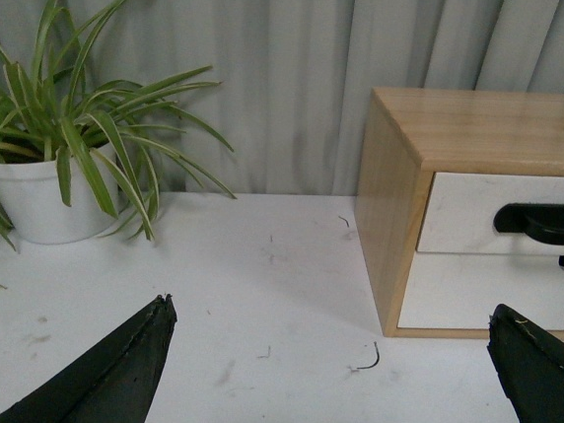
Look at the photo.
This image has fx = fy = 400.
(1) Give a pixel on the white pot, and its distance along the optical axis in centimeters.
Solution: column 36, row 197, 50.1 cm
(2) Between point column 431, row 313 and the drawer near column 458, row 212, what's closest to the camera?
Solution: In this photo, of point column 431, row 313 and the drawer near column 458, row 212, the one closer to the camera is the drawer near column 458, row 212.
